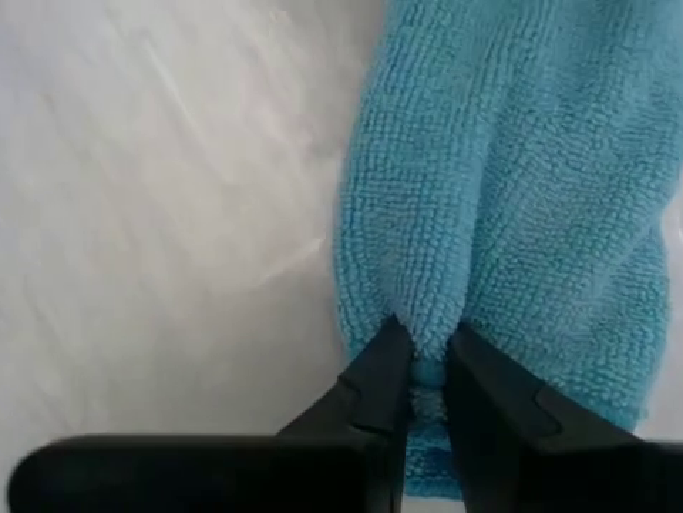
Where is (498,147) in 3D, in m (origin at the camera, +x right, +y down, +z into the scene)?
(0.049, -0.034, 0.140)

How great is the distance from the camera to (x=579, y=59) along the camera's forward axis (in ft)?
0.481

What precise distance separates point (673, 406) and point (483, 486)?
0.114m

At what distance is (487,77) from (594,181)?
0.048 meters

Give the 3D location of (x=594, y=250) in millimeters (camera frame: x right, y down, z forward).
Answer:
(79, -2, 137)

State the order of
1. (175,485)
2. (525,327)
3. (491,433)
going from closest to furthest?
(175,485)
(491,433)
(525,327)

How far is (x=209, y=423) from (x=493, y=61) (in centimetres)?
13.7

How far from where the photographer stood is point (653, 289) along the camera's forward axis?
13.9 cm

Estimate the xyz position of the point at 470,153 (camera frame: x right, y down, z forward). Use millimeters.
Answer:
(39, -31, 135)

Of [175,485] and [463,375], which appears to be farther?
[463,375]

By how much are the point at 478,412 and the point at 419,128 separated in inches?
3.52

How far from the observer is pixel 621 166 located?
0.144m

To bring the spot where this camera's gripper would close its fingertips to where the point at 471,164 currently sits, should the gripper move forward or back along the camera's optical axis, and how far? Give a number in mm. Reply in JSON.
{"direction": "forward", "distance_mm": 28}

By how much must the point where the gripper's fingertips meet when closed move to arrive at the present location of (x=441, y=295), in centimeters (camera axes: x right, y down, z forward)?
(0.5, -0.9, 0.9)

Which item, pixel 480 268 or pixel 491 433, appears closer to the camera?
pixel 491 433

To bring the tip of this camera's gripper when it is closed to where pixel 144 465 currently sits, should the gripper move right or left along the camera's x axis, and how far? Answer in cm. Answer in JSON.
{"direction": "left", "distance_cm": 3.5}

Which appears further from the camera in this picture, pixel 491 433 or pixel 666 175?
pixel 666 175

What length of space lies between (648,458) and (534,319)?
0.102 meters

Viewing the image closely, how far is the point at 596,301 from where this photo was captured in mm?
136

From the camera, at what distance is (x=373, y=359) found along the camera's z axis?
8.1cm

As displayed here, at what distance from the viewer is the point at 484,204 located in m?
0.141

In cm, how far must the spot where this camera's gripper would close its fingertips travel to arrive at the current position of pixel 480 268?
4.0

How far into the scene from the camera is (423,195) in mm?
132

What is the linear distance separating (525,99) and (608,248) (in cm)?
5.4

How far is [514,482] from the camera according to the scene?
0.061 m

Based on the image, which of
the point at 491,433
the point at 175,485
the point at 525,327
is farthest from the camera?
the point at 525,327

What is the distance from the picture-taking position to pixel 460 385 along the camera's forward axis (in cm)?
8.4
